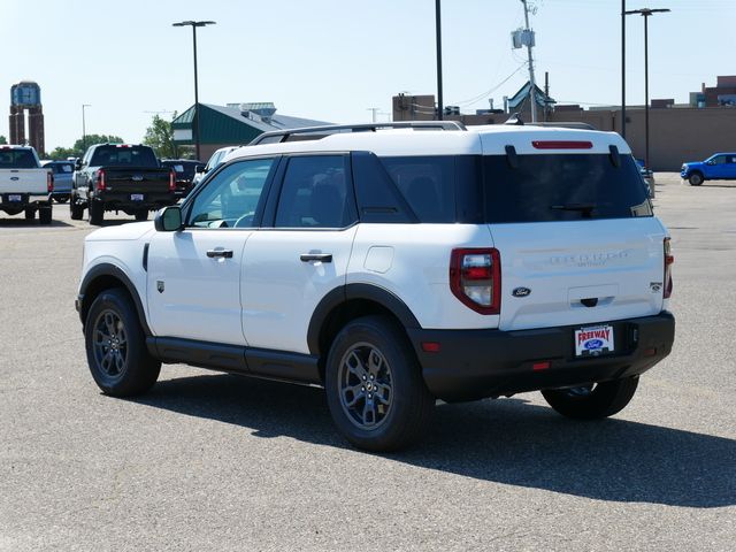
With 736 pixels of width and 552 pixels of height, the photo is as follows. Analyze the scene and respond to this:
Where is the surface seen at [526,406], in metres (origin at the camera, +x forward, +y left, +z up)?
(9.33, -1.10, -0.91)

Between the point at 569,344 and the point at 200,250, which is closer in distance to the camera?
the point at 569,344

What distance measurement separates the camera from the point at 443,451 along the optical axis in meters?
7.79

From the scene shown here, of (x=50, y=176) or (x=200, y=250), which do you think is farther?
(x=50, y=176)

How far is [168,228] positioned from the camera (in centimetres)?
918

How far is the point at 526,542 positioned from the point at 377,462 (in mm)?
1804

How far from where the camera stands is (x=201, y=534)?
5.98 m

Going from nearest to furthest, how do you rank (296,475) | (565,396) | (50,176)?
(296,475) → (565,396) → (50,176)

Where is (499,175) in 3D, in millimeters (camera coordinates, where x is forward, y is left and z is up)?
(7445, -732, 559)

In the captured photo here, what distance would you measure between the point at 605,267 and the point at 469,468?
142 cm

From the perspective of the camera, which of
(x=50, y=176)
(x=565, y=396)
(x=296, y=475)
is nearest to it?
(x=296, y=475)

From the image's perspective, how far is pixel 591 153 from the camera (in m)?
7.86

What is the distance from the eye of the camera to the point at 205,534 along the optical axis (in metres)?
5.98

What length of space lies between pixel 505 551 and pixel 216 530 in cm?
132

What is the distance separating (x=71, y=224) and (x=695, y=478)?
104 feet

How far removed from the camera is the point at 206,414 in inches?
355

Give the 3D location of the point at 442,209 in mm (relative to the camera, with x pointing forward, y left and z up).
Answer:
(7438, -412, 367)

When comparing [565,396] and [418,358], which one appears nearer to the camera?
[418,358]

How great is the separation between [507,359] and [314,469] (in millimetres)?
1208

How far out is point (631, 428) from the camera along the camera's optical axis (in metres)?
8.40

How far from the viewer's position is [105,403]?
30.9 feet

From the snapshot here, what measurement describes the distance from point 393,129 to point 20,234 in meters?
25.5

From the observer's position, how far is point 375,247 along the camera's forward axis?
25.1 ft
